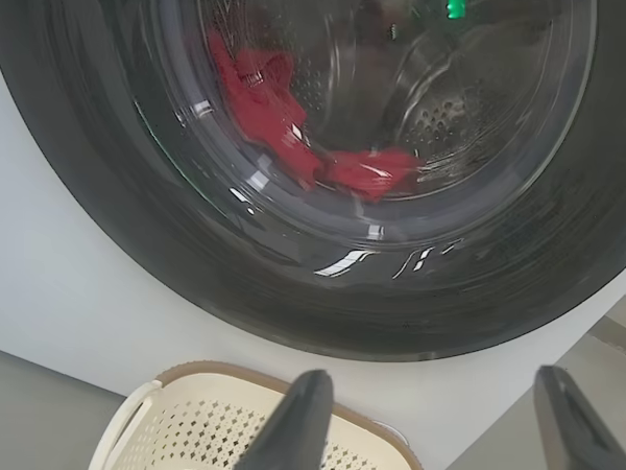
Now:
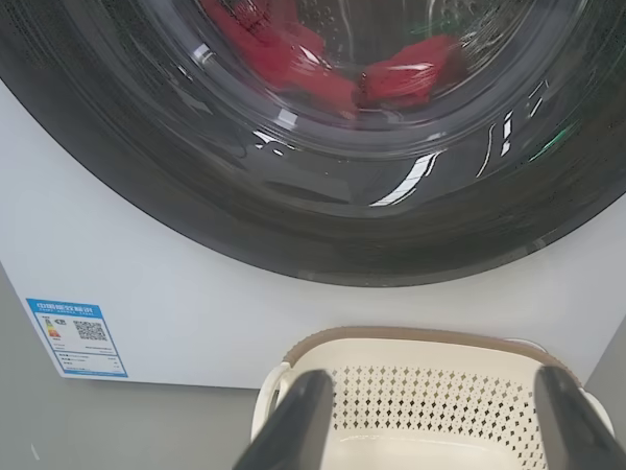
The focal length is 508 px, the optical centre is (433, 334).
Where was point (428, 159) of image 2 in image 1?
[361, 253]
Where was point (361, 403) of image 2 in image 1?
[217, 439]
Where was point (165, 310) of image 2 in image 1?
[51, 288]
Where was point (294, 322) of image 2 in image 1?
[179, 346]
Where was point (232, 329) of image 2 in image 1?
[114, 329]
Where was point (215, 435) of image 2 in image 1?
[52, 427]
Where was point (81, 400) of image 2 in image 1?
out of view
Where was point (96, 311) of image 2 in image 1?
out of view
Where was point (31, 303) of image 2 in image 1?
out of view
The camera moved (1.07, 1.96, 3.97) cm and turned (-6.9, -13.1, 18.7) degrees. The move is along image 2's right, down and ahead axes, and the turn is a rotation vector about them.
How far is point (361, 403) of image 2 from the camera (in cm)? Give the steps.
Match in image 1: (217, 439)
Lens distortion: small
Corrected for the turn = (217, 439) rotated by (6.9, 13.1, -18.7) degrees = (376, 413)
Parallax in x = 376 − 361 = 15 px
Pixels from centre = 376 − 433 = -57 px
Depth = (focal length × move right − pixels from centre × move ahead) ÷ parallax = (508 × 1.07 − (-57) × 3.97) ÷ 15 = (543.56 − (-226.29)) ÷ 15 = 769.85 ÷ 15 = 51.3 cm
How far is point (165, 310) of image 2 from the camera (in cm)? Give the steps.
Match in image 1: (51, 288)
Lens distortion: too large to triangulate
Depth by eye ≈ 46.6 cm
